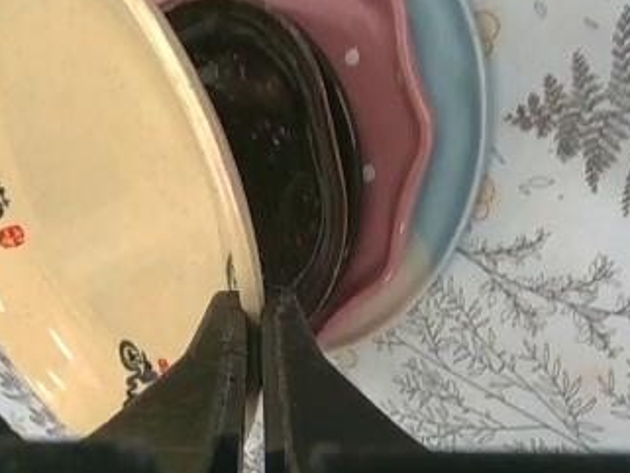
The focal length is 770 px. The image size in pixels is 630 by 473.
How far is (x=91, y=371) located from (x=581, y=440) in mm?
177

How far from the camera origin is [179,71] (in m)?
0.120

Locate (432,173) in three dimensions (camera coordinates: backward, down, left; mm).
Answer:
(-286, -23, -43)

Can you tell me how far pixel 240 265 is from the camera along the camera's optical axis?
13.0 centimetres

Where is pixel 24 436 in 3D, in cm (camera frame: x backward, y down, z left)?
(-46.6, 12.3, 17.9)

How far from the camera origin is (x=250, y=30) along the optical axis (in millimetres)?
290

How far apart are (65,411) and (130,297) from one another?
41 millimetres

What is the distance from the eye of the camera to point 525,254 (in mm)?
286

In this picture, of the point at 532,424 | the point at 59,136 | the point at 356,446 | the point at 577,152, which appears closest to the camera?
the point at 356,446

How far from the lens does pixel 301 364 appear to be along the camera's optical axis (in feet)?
0.341

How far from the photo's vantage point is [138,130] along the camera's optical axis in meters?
0.172

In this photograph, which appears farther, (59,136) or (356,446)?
(59,136)

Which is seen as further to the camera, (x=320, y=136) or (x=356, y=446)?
(x=320, y=136)

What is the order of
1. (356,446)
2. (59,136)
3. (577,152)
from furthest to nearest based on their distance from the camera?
(577,152) > (59,136) > (356,446)

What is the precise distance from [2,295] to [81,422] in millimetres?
45

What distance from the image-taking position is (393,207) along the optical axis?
0.277 meters

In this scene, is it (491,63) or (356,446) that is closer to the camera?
(356,446)

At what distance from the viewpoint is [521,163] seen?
0.283 meters

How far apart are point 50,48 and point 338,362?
19.9cm

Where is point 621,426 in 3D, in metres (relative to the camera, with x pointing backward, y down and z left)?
(-0.275, 0.066, -0.106)

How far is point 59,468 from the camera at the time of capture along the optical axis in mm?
33

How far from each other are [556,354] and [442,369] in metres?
0.046
